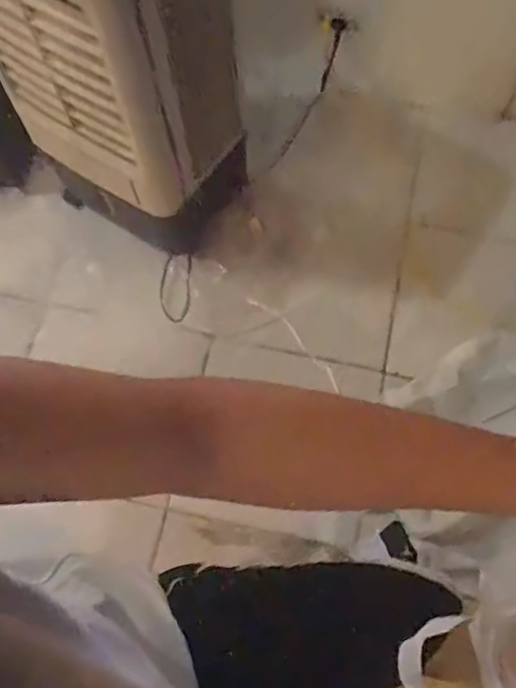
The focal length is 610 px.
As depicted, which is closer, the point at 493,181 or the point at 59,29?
the point at 59,29

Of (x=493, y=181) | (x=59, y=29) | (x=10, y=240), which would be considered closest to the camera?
(x=59, y=29)

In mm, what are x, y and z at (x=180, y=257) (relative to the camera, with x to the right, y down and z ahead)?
(-174, -195, 1442)

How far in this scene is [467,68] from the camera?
1.637 meters

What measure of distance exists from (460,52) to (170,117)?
91.4 cm

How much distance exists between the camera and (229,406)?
1.201 feet

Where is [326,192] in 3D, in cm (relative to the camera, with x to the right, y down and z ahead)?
(16.8, -34.8, 145.1)

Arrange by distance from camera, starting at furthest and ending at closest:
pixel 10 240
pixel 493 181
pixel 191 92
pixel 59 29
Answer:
pixel 10 240 → pixel 493 181 → pixel 191 92 → pixel 59 29

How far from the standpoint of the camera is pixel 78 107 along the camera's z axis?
3.780 ft

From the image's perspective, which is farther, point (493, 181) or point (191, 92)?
point (493, 181)

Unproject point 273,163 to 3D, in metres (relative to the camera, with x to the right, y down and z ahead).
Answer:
(0.044, -0.421, 1.475)

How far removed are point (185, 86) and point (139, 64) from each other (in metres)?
0.087

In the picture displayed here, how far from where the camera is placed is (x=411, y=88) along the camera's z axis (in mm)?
1670

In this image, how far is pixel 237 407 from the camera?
0.368 metres

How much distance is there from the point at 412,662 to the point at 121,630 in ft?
0.879

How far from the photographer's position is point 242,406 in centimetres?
36.9

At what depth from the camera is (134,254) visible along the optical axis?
5.200 ft

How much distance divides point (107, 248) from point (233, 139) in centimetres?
49.0

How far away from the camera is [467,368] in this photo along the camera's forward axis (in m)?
1.409

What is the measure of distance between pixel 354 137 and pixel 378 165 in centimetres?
8.8

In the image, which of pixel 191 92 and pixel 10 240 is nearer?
pixel 191 92

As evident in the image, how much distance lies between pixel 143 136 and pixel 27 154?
0.420m

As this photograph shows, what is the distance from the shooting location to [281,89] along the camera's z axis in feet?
5.325
